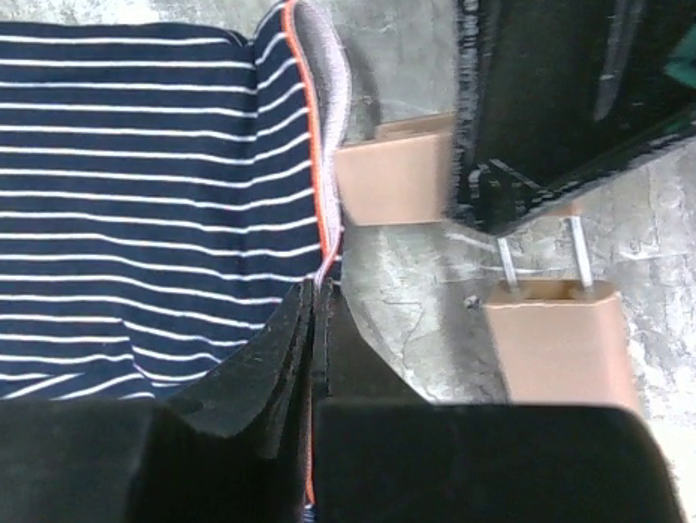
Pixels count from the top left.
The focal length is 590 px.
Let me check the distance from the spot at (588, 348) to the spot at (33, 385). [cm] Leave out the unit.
16.1

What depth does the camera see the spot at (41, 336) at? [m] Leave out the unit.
0.180

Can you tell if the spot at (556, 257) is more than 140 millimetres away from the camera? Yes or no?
Yes.

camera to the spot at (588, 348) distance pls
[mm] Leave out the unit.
130

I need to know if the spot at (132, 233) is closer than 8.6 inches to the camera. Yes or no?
Yes.

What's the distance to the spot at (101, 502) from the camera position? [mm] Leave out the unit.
31

